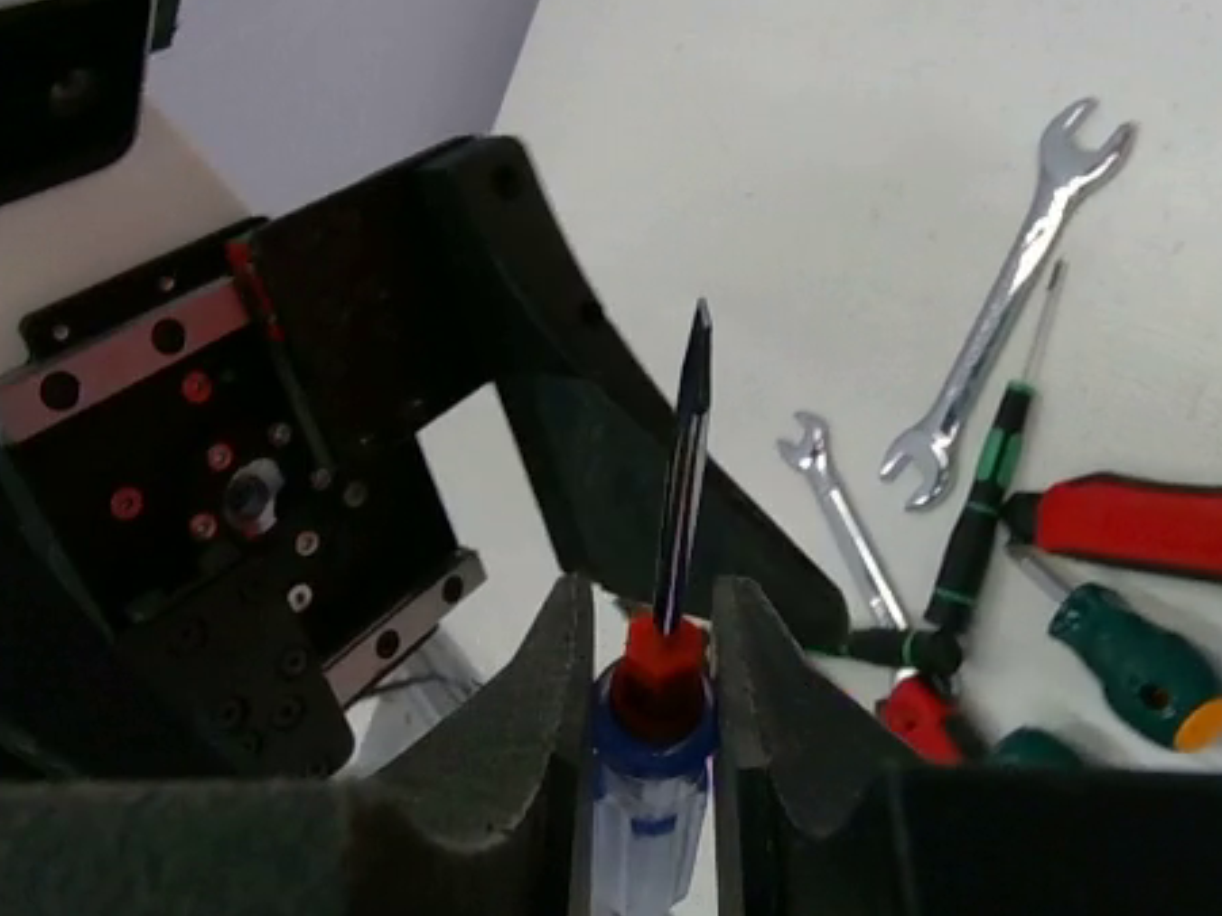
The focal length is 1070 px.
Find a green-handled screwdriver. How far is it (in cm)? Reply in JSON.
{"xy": [1142, 668], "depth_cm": 32.7}
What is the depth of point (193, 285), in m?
0.188
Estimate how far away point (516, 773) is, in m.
0.080
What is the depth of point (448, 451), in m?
0.715
